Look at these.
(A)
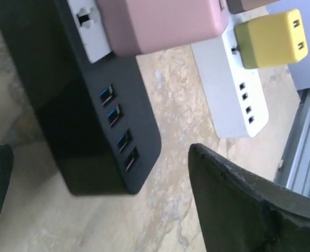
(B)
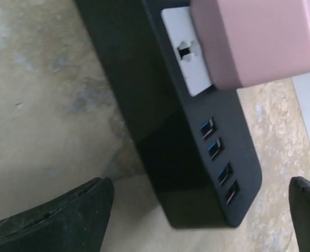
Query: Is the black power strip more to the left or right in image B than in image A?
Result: right
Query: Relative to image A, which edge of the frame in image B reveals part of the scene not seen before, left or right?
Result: left
